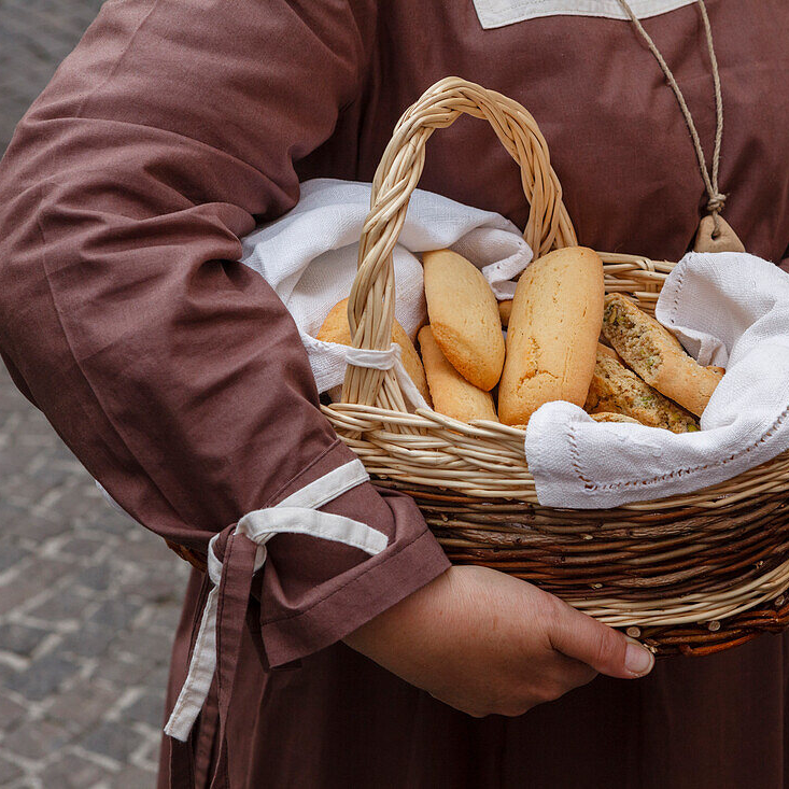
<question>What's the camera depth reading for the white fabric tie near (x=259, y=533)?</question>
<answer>About 82.5 cm.</answer>
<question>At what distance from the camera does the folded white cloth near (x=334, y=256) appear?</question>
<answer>About 97.2 cm.</answer>
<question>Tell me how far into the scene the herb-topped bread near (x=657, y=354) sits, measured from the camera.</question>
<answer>About 97.4 cm.</answer>
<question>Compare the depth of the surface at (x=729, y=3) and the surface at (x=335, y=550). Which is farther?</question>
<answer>The surface at (x=729, y=3).</answer>
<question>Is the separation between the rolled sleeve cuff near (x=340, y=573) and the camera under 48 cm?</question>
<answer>No.</answer>
